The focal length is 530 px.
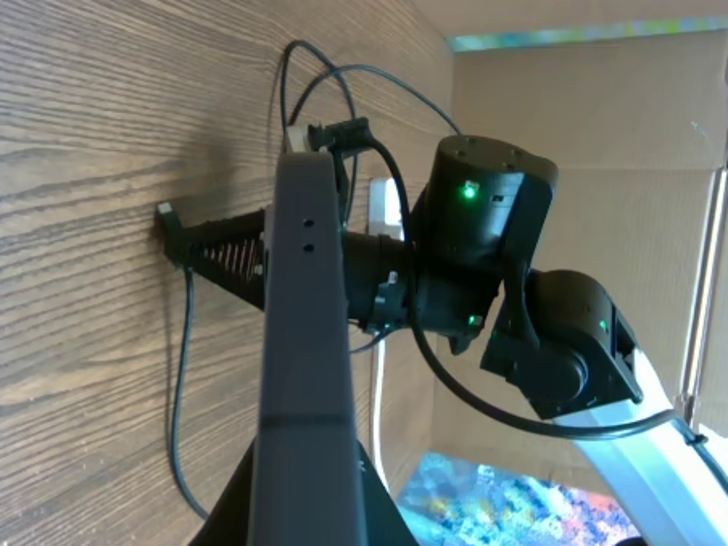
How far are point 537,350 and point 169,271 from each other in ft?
0.789

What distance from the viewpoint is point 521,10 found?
82.6cm

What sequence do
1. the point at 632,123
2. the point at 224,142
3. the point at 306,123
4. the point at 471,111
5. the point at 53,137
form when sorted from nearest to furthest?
the point at 53,137
the point at 224,142
the point at 306,123
the point at 632,123
the point at 471,111

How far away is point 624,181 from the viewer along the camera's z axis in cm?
94.7

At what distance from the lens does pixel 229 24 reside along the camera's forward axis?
0.389 meters

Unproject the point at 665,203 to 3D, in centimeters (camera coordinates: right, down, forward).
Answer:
(50.5, -11.7, 92.7)

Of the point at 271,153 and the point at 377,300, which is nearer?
the point at 377,300

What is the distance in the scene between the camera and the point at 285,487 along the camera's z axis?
0.210 ft

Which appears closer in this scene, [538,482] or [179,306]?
[179,306]

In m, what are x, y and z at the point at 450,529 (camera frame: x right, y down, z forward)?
(0.185, 0.559, 1.156)

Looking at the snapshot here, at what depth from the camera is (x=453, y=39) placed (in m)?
0.962

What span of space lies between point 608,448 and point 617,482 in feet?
0.096

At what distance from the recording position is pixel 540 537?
3.554 ft

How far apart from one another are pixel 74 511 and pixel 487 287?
0.282m

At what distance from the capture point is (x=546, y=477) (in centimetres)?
105.4

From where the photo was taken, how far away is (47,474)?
0.901 ft

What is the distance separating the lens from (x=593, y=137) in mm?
959

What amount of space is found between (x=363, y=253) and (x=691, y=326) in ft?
2.704

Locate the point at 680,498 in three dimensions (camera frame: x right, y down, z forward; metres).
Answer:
(0.195, 0.140, 0.341)

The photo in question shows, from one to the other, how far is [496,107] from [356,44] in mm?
488

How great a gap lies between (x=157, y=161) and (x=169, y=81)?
0.181 feet

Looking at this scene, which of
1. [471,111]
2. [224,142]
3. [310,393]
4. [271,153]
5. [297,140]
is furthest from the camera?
[471,111]
